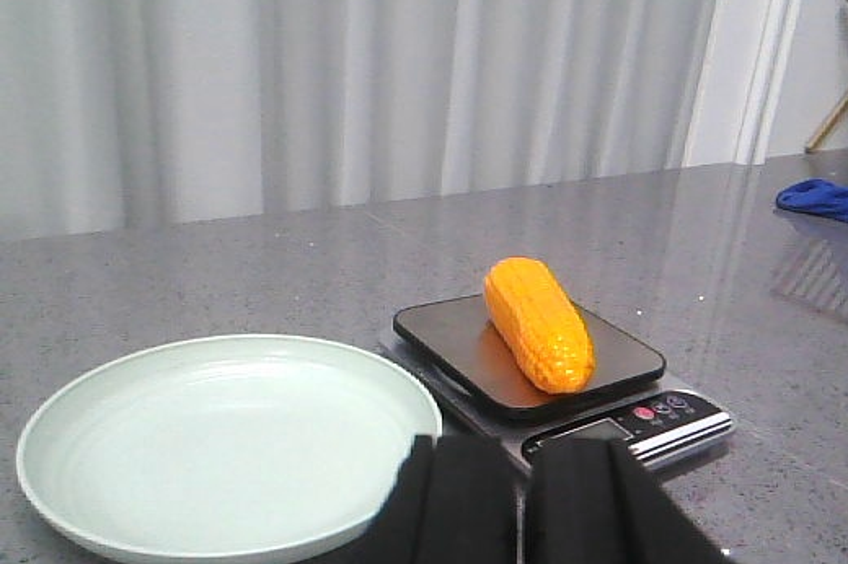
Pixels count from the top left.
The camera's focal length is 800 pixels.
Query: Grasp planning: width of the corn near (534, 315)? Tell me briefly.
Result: To fit around the corn near (534, 315), the fingers should spread 4.4 centimeters.
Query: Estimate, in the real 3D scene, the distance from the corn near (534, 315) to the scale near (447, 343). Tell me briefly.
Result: The straight-line distance between the corn near (534, 315) and the scale near (447, 343) is 6.3 centimeters.
